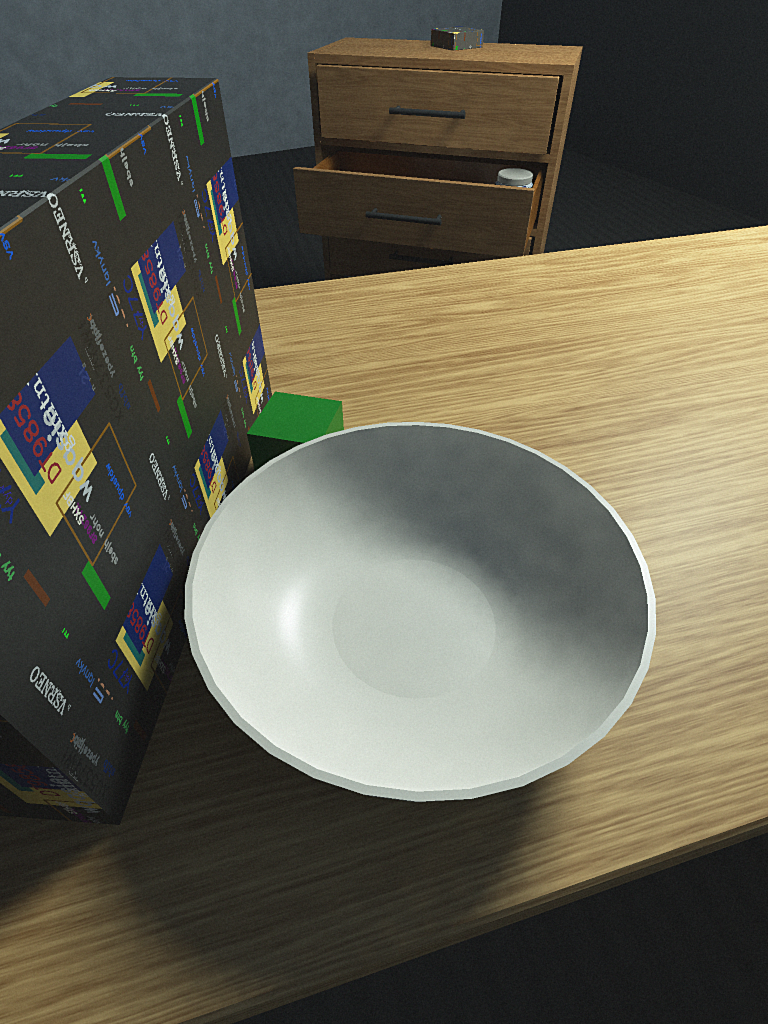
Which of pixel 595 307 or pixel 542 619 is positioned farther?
pixel 595 307

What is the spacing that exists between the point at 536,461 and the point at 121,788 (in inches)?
9.33

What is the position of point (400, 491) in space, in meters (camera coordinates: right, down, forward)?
(0.009, -0.012, 0.324)

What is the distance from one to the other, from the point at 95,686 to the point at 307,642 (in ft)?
0.319

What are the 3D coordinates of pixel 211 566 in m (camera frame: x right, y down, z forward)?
(-0.078, 0.025, 0.259)

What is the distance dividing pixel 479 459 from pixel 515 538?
4.7 cm

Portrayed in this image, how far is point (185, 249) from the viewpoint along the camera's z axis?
0.258 m

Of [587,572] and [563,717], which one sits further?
[587,572]

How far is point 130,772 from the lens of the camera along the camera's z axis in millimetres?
230

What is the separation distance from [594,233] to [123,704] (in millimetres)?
2720

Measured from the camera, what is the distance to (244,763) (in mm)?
240

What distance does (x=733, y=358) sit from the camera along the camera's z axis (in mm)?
459

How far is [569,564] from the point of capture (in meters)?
0.283

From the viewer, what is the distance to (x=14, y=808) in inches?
8.55

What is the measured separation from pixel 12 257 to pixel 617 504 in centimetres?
31.3

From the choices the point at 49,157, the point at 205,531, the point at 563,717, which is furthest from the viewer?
the point at 205,531

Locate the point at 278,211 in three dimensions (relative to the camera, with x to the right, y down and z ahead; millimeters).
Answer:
(-482, -1372, 2629)

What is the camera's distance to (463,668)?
266 mm

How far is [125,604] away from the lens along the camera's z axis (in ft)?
0.719

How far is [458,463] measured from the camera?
32.0 cm

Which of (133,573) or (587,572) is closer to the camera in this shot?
(133,573)

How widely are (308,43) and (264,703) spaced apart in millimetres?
3841

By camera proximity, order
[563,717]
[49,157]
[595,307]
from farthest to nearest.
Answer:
[595,307] > [563,717] > [49,157]
